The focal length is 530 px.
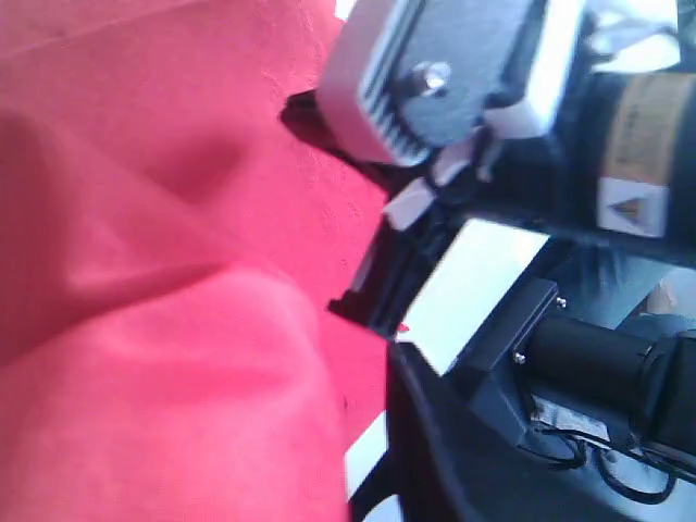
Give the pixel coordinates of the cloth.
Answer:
(164, 327)

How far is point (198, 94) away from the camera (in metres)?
0.253

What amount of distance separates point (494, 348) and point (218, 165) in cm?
28.0

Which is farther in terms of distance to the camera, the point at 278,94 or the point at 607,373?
the point at 607,373

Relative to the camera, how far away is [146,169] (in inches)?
9.48

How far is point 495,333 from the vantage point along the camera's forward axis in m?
0.445

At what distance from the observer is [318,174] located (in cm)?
30.5

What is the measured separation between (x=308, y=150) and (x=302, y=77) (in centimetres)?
3.9

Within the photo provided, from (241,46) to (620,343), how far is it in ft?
1.047

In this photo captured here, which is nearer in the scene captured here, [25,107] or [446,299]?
[25,107]

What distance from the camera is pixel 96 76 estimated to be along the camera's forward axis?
22.3 cm

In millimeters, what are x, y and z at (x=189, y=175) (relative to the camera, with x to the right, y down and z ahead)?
(-74, -29, 253)

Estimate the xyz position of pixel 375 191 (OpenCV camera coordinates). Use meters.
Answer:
(0.019, -0.028, 0.336)

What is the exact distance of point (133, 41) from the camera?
23.0cm

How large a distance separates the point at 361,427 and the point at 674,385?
7.89 inches

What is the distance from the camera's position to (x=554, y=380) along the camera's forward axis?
0.413 meters

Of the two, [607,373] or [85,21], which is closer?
[85,21]

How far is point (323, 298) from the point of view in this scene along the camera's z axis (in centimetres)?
32.0
